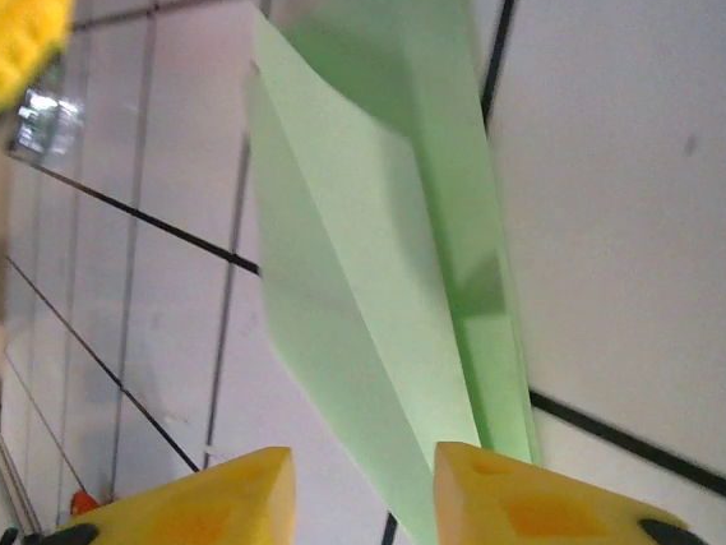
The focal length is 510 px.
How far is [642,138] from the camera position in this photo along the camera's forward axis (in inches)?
3.82

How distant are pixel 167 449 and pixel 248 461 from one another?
18.8cm

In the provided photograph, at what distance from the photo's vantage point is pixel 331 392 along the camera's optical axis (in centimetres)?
16.0

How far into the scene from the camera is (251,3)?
0.615 ft

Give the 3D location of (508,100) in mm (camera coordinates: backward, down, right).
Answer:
(-116, -39, 33)

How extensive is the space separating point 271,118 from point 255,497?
0.463 ft

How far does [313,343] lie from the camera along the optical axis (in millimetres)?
165

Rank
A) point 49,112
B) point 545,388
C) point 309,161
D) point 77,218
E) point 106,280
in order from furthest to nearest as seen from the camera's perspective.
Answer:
point 49,112, point 77,218, point 106,280, point 309,161, point 545,388

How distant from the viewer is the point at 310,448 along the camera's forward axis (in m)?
0.167

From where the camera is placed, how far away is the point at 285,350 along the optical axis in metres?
0.176

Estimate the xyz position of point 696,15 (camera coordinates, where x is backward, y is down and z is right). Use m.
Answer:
(-0.091, -0.045, 0.059)

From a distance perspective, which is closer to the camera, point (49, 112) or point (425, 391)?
point (425, 391)

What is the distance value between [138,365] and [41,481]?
25.3 cm

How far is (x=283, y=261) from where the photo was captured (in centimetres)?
17.6

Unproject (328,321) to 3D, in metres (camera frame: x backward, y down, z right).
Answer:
(-0.160, 0.015, -0.011)

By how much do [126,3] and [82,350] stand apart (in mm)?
218

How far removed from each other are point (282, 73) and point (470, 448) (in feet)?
0.464

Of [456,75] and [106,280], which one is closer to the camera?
[456,75]

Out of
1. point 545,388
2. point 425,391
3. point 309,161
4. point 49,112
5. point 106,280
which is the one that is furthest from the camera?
point 49,112

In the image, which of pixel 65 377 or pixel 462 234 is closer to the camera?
pixel 462 234

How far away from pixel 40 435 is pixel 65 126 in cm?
26.0

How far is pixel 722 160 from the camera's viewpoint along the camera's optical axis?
8.9cm

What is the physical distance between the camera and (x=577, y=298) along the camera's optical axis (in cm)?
10.6
